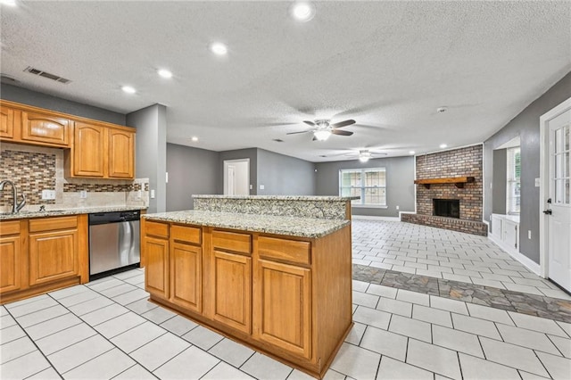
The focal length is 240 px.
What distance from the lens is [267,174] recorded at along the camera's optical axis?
24.7 ft

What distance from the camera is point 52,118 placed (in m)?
3.04

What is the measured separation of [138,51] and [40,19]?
63 centimetres

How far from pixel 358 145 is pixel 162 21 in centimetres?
568

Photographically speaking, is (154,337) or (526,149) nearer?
(154,337)

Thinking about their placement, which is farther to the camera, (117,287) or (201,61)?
(117,287)

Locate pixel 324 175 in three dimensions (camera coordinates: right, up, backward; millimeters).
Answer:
(1671, 634, -10500)

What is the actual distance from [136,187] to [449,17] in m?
4.25

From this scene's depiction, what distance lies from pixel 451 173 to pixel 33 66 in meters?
8.89

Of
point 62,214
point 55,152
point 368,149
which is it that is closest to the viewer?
point 62,214

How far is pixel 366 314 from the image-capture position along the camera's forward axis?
229cm

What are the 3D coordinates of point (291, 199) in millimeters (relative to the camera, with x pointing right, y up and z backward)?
(53, -86, -2230)

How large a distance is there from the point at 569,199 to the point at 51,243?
229 inches

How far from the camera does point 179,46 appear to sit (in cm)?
215

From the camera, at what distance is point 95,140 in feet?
11.2

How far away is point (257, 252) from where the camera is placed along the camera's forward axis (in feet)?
5.67

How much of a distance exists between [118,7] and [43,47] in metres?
1.07

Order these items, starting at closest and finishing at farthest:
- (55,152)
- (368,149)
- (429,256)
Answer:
(55,152), (429,256), (368,149)

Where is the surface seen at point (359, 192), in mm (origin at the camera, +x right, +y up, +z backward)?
(2983, -89, -9766)

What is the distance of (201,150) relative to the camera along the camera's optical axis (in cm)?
721

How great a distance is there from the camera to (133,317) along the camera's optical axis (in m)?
2.22

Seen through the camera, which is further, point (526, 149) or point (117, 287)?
point (526, 149)

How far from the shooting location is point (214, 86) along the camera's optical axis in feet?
9.86
